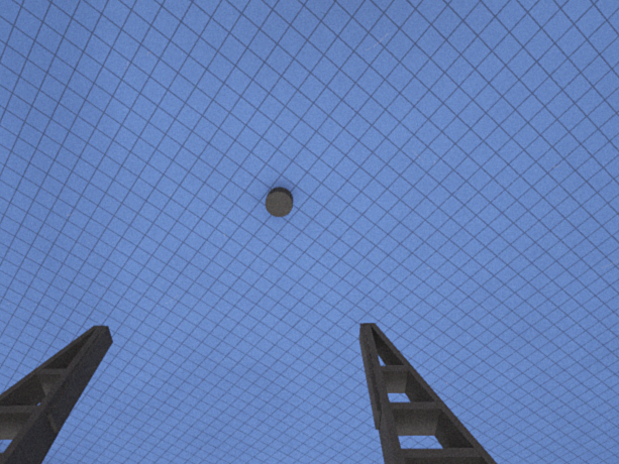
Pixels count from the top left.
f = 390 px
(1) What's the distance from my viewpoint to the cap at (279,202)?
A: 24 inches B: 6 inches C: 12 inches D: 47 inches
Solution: C
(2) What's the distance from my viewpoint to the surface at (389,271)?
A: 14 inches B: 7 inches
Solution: A
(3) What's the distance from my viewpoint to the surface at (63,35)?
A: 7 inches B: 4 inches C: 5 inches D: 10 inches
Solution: D
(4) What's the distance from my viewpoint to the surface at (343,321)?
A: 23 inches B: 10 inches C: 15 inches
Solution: C
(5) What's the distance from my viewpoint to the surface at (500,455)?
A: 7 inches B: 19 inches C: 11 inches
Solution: B
